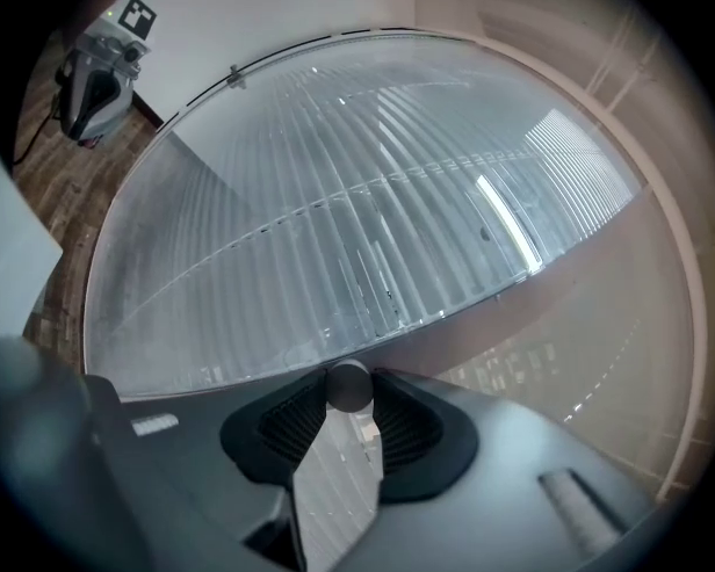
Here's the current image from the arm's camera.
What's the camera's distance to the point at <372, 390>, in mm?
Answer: 97 mm
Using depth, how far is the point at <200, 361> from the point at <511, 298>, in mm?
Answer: 280 mm
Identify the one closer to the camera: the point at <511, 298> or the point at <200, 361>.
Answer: the point at <511, 298>
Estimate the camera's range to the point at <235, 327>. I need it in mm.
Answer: 143 mm
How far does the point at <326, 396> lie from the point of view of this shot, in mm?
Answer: 98 mm
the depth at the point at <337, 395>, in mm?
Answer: 99 mm
